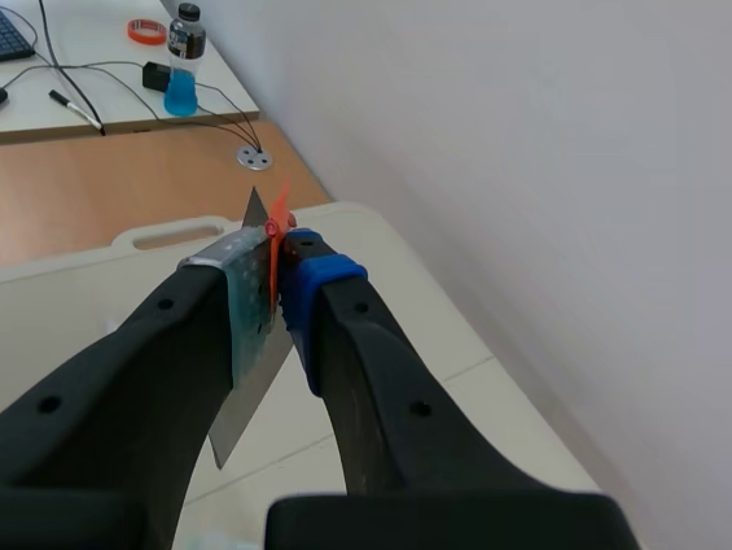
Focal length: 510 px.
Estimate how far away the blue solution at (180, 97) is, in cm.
100.9
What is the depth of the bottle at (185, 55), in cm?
101.1
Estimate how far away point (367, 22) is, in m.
0.83
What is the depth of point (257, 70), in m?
1.15
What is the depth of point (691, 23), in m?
0.47
